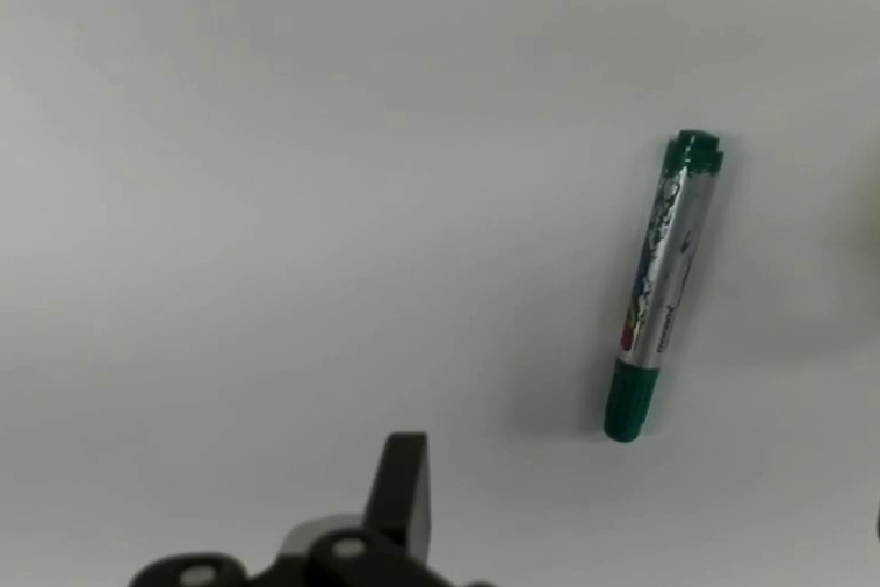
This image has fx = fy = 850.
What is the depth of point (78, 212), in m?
0.329
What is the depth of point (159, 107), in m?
0.314
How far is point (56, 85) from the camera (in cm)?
31.3
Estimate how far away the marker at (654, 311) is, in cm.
31.8
